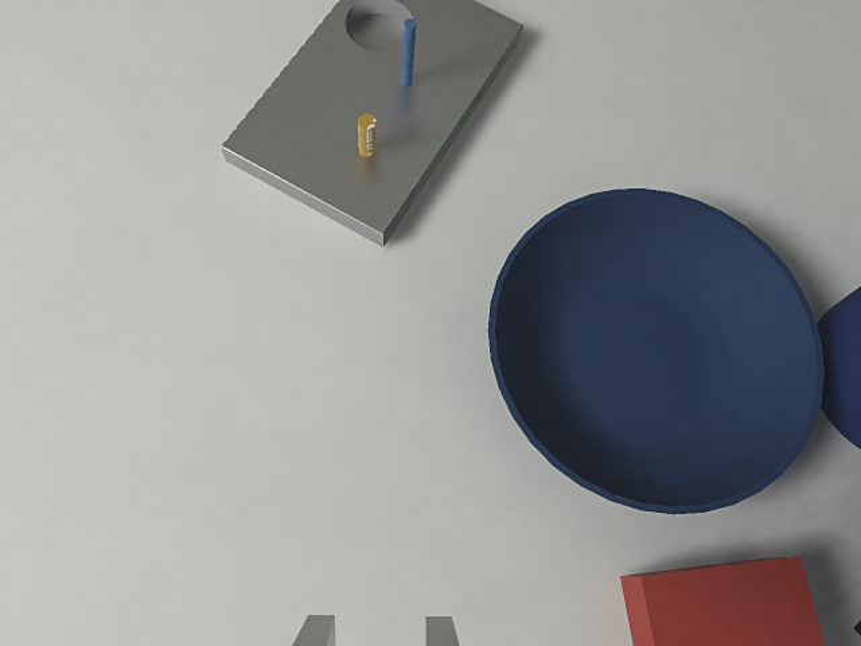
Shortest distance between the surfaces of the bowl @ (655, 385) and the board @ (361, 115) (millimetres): 59
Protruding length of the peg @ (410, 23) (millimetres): 41
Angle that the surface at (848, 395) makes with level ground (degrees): 86
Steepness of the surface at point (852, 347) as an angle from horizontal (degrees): 87
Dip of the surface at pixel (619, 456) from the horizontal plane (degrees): 33
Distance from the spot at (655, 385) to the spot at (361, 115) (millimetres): 192
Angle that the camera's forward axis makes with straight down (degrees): 20
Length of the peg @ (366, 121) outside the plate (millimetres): 23
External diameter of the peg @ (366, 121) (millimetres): 8
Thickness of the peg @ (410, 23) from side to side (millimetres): 6
